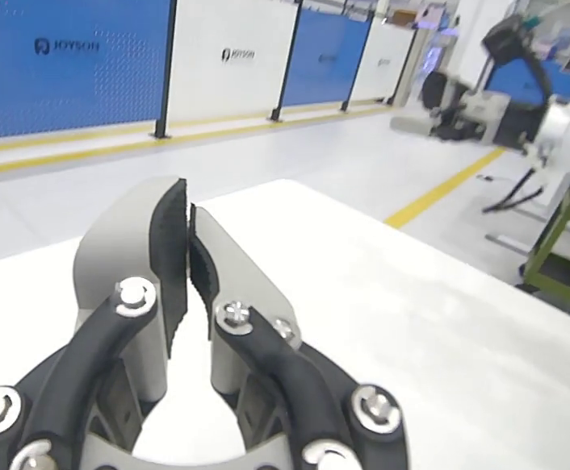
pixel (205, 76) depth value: 2.875 m
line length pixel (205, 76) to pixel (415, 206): 1.778 m
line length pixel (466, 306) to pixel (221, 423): 0.411 m
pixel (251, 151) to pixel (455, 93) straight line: 2.396 m
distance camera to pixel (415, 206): 2.709 m
